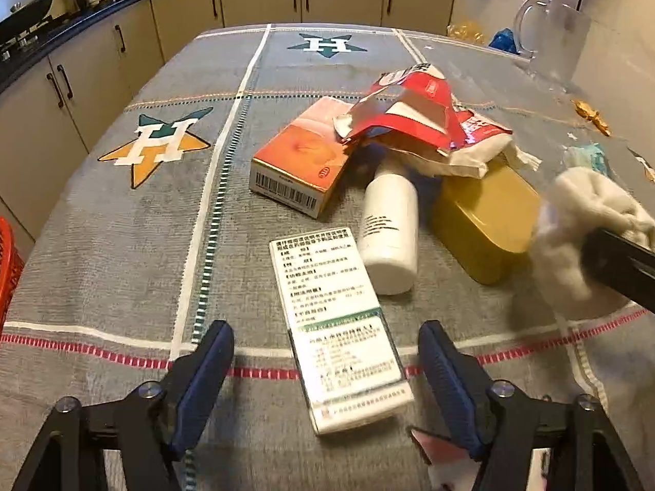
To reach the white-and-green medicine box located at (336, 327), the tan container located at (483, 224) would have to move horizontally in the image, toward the left.
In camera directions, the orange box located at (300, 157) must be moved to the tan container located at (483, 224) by 9 cm to the right, 4 cm down and 3 cm back.
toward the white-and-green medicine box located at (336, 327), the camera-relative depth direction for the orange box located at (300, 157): closer
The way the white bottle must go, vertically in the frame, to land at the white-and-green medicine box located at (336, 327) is down.
